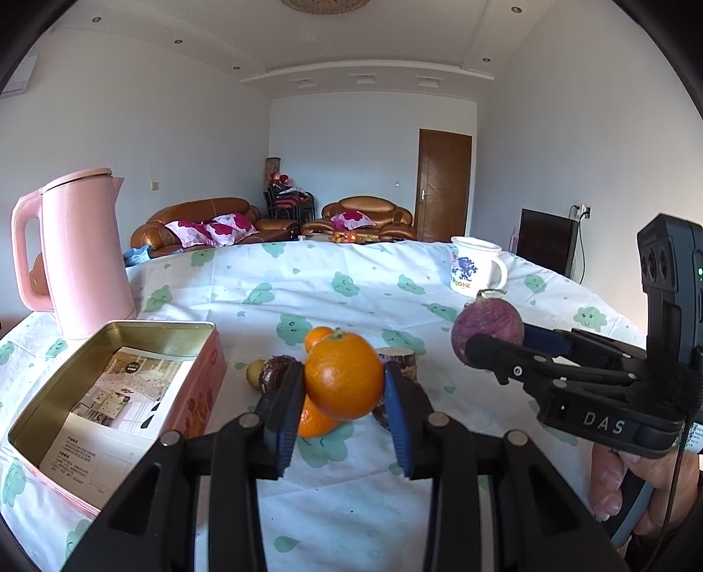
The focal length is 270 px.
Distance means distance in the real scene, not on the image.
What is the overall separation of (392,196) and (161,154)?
133.94 inches

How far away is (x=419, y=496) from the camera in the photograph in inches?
5.13

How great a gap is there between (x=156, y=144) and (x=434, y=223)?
411.5 centimetres

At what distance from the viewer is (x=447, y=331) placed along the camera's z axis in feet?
1.07

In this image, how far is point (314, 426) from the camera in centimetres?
16.3

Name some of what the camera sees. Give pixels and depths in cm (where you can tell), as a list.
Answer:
- open tin box (207, 328): 22.9 cm
- pink kettle (84, 255)
- white cloth (352, 506): 12.5 cm

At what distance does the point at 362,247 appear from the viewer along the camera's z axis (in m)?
0.52

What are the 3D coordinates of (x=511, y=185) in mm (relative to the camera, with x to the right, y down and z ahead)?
(1868, -1289, 2378)

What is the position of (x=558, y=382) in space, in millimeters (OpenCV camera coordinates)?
(89, 34, 82)

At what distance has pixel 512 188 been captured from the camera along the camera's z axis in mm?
2351

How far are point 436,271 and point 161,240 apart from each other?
2.40m

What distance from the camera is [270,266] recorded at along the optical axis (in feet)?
1.47

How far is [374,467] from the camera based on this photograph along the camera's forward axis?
0.504 feet

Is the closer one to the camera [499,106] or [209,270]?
[209,270]

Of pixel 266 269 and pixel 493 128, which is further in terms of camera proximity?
pixel 493 128

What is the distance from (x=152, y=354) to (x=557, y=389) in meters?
0.34

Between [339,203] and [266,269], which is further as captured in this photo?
[339,203]

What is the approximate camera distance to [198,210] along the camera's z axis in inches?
101.71
